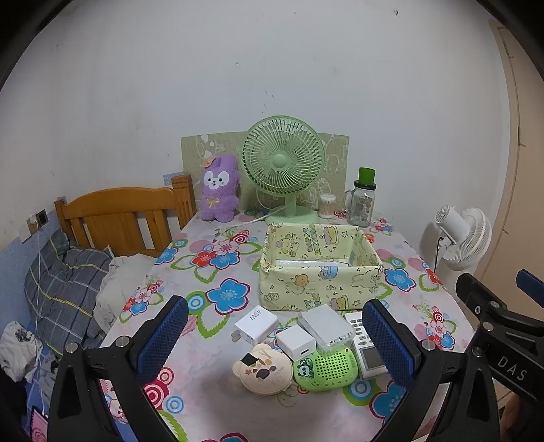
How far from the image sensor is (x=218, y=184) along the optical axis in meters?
0.642

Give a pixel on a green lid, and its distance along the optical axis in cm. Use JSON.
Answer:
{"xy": [367, 176], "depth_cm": 57.4}

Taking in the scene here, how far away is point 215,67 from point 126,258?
73.9cm

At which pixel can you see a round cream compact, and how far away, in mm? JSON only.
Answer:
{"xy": [262, 368], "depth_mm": 246}

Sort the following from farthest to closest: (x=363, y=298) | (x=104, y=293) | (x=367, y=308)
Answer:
(x=104, y=293) > (x=363, y=298) > (x=367, y=308)

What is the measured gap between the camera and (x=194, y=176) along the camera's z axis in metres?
0.717

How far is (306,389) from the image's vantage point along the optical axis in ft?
0.723

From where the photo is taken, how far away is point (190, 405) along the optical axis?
19.2 cm

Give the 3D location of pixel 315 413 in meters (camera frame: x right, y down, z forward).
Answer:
(0.052, 0.220, 0.190)

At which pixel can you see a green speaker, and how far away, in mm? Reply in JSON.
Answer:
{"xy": [324, 368], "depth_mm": 244}

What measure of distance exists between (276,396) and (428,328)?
29.1cm

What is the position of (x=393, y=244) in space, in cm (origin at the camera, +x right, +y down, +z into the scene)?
(35.3, 1.9, 54.5)

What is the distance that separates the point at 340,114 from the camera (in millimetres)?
603

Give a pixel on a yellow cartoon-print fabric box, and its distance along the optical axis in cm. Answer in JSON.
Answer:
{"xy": [319, 278], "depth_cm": 30.6}

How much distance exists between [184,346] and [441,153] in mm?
1069

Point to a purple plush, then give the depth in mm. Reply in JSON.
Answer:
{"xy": [219, 193], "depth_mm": 645}

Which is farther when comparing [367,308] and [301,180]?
[301,180]

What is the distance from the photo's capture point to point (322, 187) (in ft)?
2.412

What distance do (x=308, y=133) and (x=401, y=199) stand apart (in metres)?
0.534

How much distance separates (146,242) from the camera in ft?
2.776

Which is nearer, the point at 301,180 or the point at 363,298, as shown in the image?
the point at 363,298

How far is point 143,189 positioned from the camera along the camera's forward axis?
0.700 meters

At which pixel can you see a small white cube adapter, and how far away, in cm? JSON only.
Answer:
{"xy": [294, 342], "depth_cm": 26.2}
